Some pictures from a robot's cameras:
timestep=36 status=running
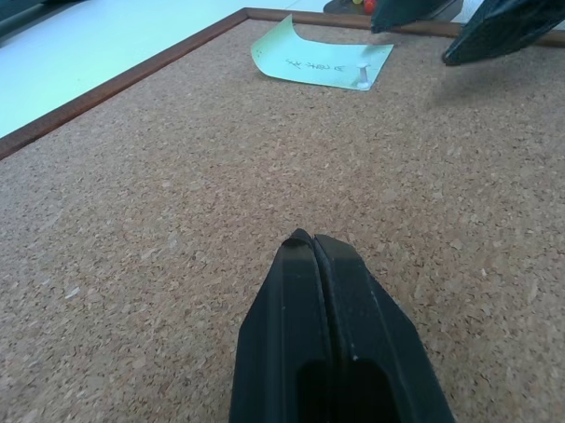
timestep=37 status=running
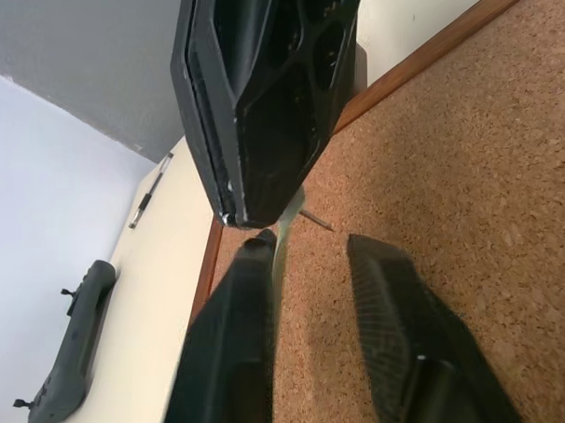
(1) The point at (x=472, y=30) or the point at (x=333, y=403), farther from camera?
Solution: the point at (x=472, y=30)
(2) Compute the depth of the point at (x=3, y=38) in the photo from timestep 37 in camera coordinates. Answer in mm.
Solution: about 587 mm
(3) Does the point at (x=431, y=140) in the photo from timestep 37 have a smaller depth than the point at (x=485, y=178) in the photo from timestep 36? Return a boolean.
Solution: false
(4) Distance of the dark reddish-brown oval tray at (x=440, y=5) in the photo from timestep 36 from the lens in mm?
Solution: about 245 mm
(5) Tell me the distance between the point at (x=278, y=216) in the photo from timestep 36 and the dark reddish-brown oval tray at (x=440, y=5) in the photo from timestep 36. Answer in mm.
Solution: about 212 mm
